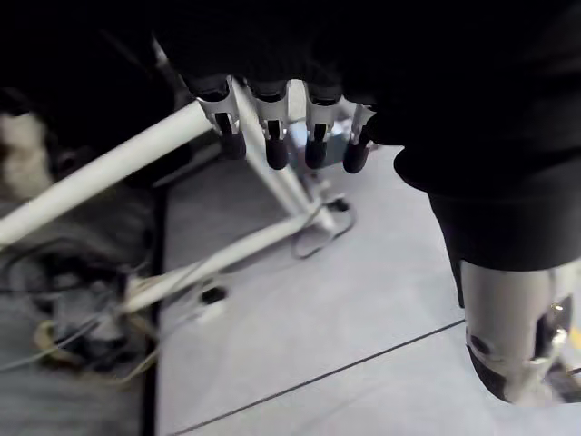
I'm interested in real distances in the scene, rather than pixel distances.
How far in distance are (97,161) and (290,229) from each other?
0.50 m

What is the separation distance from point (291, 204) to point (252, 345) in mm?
425

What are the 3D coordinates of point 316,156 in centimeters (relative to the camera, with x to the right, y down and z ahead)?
(1.3, -4.8, 19.1)

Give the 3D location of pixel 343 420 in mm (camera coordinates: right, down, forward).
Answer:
(101, 430, 610)

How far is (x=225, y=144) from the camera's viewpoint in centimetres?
18.6

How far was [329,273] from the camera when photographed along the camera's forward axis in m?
0.82

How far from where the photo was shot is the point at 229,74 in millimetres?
64

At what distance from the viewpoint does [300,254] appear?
34.95 inches

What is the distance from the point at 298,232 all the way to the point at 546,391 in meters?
0.69

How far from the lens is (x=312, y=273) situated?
0.84 meters

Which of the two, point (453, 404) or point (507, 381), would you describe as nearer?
point (507, 381)

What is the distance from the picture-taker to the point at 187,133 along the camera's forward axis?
22.81 inches

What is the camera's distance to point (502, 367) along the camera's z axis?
0.12 m

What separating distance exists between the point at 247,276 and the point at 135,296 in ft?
1.16

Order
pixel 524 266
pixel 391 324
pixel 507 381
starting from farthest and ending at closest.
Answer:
1. pixel 391 324
2. pixel 507 381
3. pixel 524 266

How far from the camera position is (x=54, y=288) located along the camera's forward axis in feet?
2.37

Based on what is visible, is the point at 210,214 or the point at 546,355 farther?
the point at 210,214

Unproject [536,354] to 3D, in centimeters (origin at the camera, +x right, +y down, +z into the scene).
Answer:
(9.9, 5.3, 11.3)

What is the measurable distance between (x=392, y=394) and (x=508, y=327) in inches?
23.54

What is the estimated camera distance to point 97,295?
78.5 centimetres

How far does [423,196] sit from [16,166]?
1.20 meters

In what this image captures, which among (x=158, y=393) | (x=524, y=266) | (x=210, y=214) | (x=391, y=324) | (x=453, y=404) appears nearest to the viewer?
(x=524, y=266)

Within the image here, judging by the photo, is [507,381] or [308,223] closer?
[507,381]
